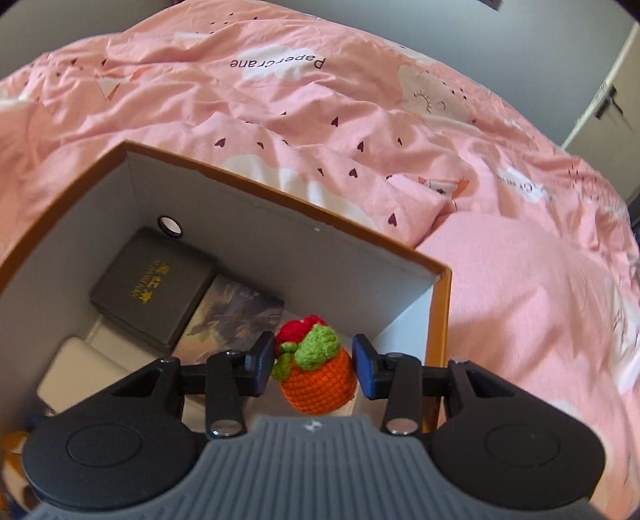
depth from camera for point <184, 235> 19.8 centimetres
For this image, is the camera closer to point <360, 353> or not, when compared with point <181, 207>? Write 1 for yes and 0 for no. 1
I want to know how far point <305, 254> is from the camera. 17.0 centimetres
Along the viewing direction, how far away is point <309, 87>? 35.0 centimetres
